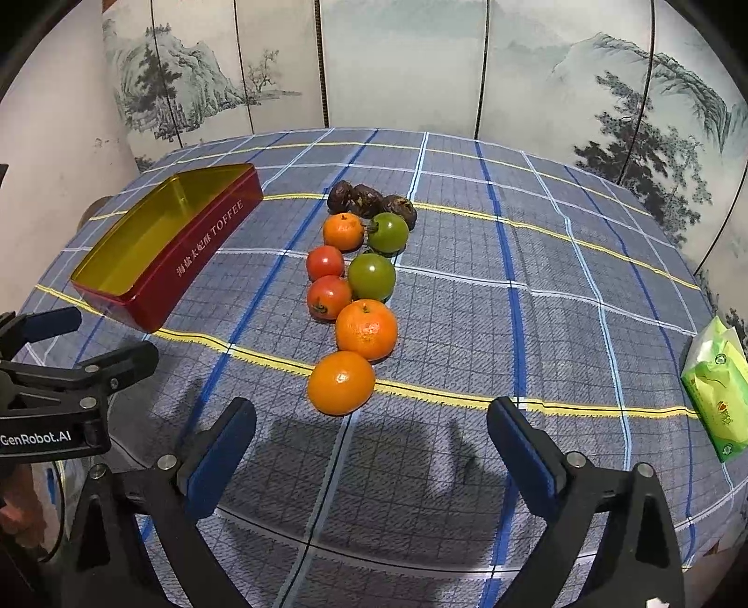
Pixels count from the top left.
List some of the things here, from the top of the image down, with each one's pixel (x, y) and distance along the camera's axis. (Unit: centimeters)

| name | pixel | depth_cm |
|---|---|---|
| dark brown mushroom | [339, 196] | 28.2 |
| dark brown mushroom | [365, 202] | 27.4 |
| dark brown mushroom | [399, 205] | 26.2 |
| orange fruit | [343, 231] | 24.3 |
| green fruit | [388, 232] | 23.5 |
| red tomato | [323, 260] | 21.8 |
| red rectangular box | [138, 272] | 26.6 |
| green fruit | [370, 276] | 19.9 |
| red tomato | [328, 295] | 19.4 |
| orange fruit | [368, 328] | 17.0 |
| orange fruit | [341, 382] | 15.0 |

